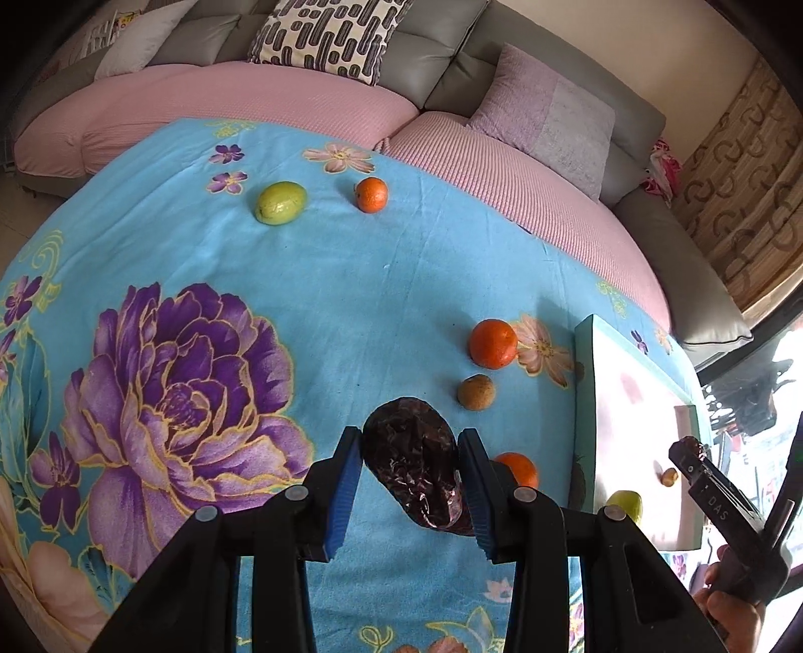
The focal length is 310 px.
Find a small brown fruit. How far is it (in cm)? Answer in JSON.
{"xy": [476, 392], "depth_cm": 20.1}
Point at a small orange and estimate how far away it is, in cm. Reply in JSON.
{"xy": [371, 195], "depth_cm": 26.3}
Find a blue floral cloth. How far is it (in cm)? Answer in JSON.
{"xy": [351, 301], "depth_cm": 22.1}
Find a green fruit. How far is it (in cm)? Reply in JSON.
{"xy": [280, 202], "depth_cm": 21.7}
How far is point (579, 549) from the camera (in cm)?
6.0
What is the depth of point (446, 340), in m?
0.237
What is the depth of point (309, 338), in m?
0.193
